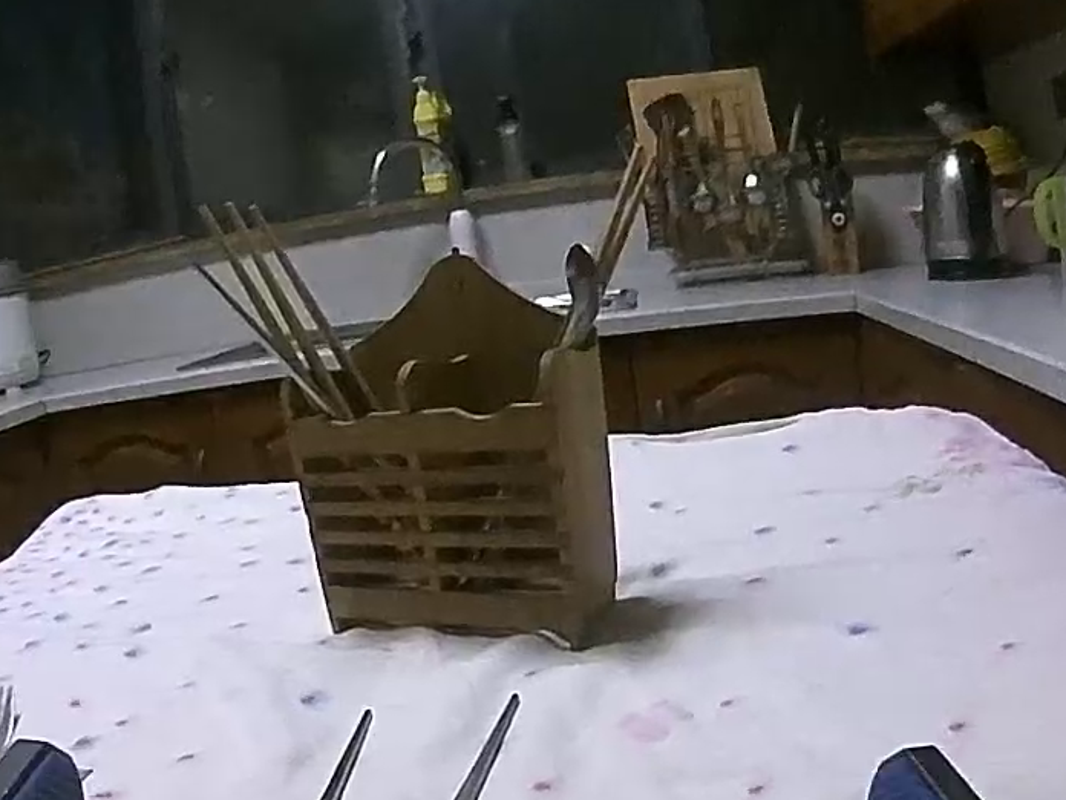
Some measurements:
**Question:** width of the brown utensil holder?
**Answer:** 15.7 cm.

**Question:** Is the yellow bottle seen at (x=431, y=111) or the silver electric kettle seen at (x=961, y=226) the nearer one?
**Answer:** The silver electric kettle.

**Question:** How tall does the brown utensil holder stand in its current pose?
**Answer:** 15.4 cm.

